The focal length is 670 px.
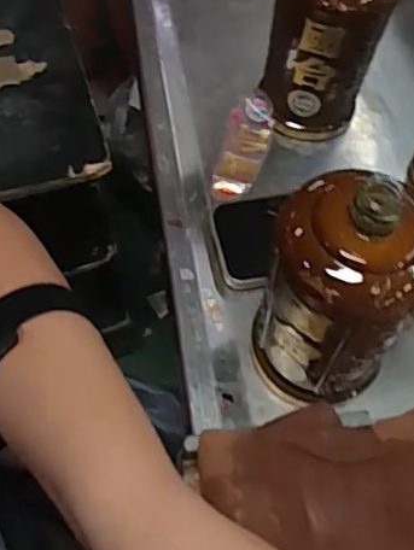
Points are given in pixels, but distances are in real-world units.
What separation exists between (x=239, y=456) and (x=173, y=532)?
147 mm

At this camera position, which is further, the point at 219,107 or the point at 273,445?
the point at 219,107

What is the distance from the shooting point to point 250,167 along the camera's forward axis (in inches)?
22.38

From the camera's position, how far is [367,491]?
0.411 m

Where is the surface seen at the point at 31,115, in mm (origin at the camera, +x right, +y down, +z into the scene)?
(-197, -180, 749)

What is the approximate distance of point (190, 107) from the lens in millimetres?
586

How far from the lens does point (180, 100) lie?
590 millimetres

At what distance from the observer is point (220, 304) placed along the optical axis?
0.501 meters

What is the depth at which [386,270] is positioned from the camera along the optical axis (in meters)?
0.343

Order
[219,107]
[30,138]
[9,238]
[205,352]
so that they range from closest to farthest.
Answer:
[9,238], [205,352], [219,107], [30,138]

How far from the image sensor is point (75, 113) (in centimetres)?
76.2

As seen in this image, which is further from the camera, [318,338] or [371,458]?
[371,458]

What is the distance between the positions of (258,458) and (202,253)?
0.565 ft

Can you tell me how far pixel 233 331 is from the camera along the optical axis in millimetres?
495

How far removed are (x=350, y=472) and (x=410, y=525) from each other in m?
0.047

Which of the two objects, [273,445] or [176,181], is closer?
[273,445]

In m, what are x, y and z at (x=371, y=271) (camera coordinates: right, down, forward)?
(0.085, -0.002, 0.347)

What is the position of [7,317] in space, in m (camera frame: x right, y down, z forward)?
(-0.095, 0.020, 0.331)

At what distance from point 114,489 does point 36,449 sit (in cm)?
4.0

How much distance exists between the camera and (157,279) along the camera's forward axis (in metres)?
1.233

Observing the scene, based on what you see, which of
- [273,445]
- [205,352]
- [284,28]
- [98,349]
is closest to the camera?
[98,349]

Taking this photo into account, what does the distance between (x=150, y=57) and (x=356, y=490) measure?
407 millimetres
